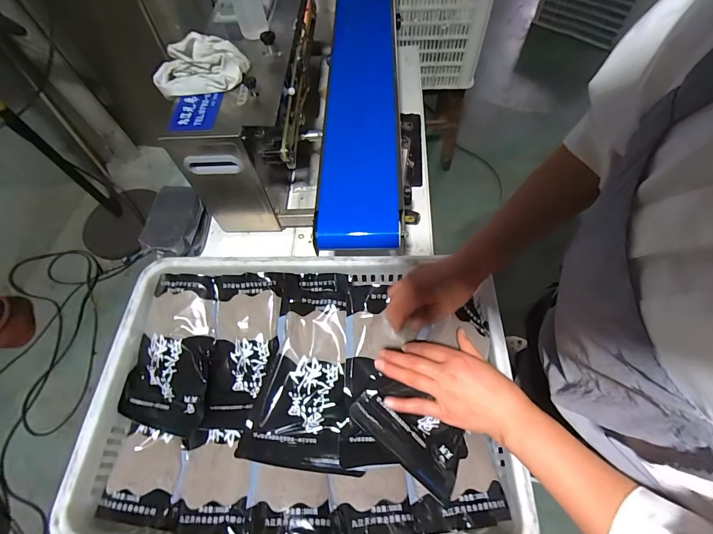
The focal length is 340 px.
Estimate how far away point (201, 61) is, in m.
0.54
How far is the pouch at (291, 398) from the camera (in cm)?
49.4
